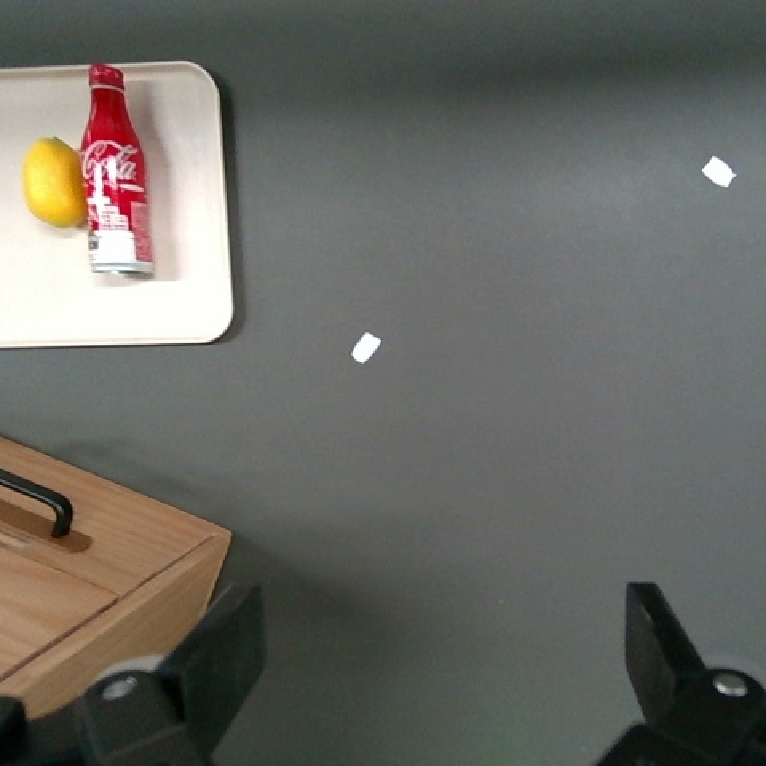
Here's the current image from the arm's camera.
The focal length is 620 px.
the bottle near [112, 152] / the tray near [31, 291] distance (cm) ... 18.2
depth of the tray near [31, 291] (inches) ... 24.1
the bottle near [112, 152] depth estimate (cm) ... 54.3
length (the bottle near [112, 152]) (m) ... 0.181
